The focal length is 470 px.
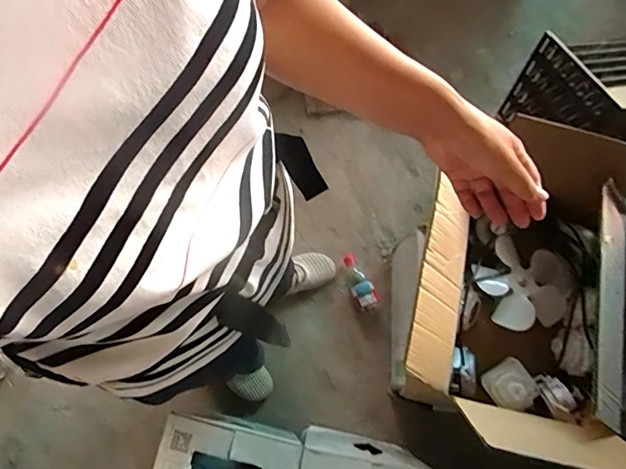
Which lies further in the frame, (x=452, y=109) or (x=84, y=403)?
(x=84, y=403)

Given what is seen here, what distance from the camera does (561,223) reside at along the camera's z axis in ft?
3.350

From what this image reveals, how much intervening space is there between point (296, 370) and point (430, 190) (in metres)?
0.667

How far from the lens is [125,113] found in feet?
0.705

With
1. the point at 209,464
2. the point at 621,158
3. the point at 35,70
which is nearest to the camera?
the point at 35,70

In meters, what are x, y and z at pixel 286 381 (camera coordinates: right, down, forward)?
(-0.073, 0.399, 1.280)

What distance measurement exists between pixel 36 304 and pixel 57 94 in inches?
3.93

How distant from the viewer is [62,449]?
3.941 ft

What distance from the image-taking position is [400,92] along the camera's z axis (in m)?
0.422

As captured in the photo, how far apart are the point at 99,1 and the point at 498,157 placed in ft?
1.182

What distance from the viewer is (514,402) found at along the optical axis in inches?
35.86

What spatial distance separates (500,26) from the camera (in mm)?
1763

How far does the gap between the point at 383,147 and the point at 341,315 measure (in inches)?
22.20

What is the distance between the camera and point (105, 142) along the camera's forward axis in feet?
0.707

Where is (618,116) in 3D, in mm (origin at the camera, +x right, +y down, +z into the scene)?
(561, -218, 921)

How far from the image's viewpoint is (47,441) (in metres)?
1.203

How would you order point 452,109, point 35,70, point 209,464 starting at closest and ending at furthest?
1. point 35,70
2. point 452,109
3. point 209,464

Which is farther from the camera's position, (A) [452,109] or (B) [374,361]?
(B) [374,361]

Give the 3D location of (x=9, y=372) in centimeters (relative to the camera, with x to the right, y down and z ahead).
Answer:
(-82.4, 37.8, 122.4)

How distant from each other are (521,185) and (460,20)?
62.96 inches

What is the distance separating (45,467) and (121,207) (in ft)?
4.255

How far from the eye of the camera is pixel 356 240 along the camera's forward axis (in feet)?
4.637

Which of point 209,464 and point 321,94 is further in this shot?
point 209,464
